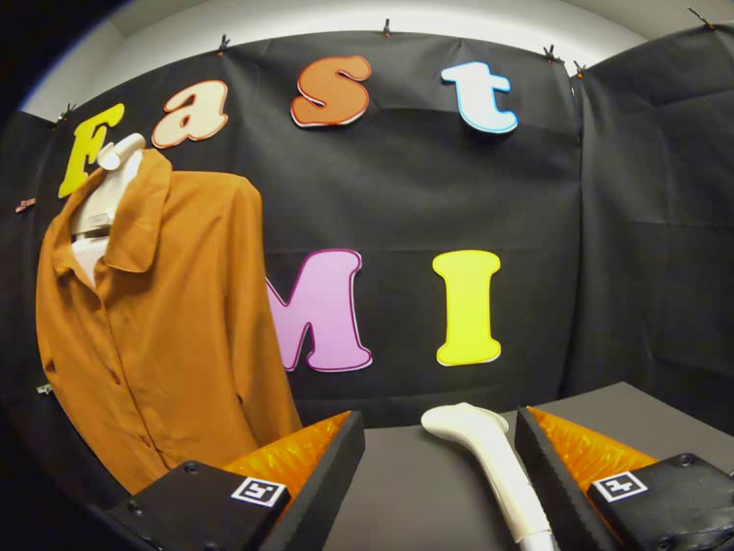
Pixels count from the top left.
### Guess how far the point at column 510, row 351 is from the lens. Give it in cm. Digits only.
76.0

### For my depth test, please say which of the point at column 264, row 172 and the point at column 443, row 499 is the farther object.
point at column 264, row 172

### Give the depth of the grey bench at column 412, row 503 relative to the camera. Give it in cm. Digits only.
23.6

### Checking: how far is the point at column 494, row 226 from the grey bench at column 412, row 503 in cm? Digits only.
71.0

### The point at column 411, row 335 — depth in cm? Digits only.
73.7

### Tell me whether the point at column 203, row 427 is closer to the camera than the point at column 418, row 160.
Yes

